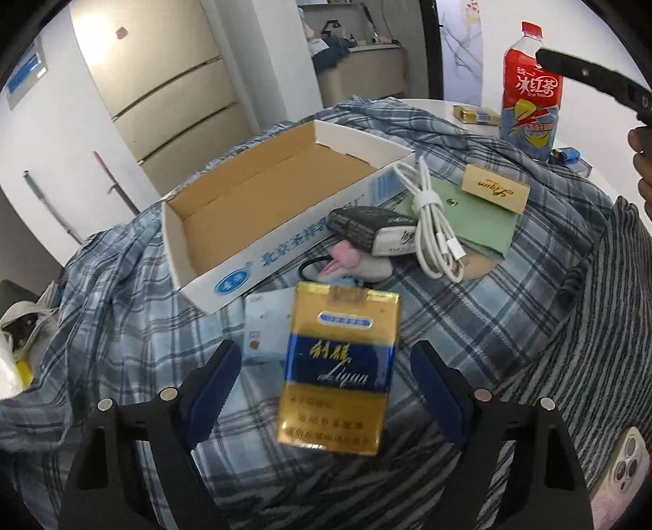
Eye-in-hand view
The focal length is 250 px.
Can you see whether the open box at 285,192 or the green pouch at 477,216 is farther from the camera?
the open box
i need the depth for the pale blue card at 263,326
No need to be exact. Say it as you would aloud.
one hundred fifty millimetres
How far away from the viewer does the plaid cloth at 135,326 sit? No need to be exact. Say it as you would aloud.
two hundred one millimetres
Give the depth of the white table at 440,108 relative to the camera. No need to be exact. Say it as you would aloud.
three hundred ninety-seven millimetres
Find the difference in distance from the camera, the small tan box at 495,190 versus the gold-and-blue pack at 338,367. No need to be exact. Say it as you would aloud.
fifty-two millimetres
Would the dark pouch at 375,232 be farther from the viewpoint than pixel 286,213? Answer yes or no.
no
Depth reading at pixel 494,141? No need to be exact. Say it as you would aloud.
two hundred nine millimetres
